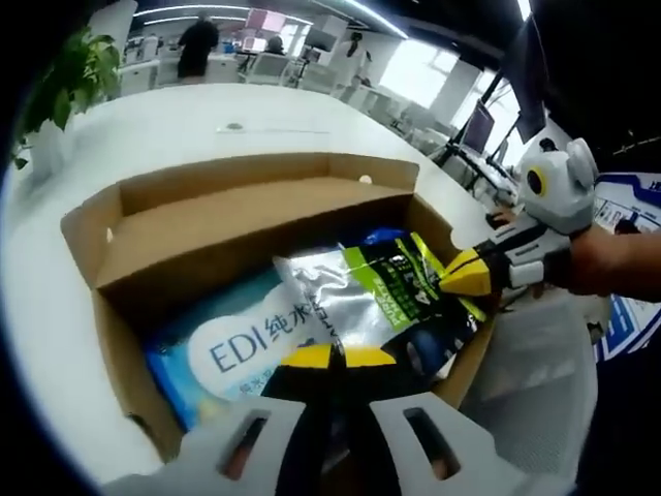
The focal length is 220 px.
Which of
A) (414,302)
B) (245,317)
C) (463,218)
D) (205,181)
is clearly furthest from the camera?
(463,218)

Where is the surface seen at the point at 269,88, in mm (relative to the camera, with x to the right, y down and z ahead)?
(-308, -701, 744)

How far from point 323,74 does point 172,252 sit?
323.4 cm

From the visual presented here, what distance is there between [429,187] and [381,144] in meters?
0.226

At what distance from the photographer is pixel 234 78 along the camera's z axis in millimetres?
1911

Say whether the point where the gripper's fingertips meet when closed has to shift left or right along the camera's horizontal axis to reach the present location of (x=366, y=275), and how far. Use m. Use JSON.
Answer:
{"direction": "right", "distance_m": 0.023}

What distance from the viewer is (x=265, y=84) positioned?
1.885m

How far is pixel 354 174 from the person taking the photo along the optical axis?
310 millimetres

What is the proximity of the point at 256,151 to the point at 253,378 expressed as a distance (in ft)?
1.166

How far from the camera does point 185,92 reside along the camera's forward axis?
47.9 cm

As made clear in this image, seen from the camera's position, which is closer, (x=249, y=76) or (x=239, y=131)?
(x=239, y=131)

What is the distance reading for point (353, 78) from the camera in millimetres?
2680

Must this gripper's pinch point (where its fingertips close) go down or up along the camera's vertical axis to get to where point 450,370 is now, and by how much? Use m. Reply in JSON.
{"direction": "down", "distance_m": 0.047}

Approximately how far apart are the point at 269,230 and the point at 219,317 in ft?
0.217

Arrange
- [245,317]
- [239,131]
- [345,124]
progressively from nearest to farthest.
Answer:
1. [245,317]
2. [239,131]
3. [345,124]

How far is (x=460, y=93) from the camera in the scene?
3276 millimetres

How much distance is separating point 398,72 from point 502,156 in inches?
165.37

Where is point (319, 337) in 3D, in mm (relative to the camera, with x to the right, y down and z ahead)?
(-12, 57, 128)

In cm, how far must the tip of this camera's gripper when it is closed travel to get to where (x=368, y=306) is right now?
3.3

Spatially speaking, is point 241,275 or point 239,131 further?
point 239,131

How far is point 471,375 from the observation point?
0.362 feet

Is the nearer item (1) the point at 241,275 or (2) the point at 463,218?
(1) the point at 241,275

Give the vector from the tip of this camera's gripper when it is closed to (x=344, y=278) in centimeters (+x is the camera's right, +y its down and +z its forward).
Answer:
(0.7, -2.8, 2.9)

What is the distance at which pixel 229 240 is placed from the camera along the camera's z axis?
0.109 meters

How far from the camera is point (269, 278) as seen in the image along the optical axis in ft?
0.487

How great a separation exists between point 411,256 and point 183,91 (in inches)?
35.72

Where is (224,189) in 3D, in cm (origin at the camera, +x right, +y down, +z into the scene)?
(-13.5, -6.8, 22.7)
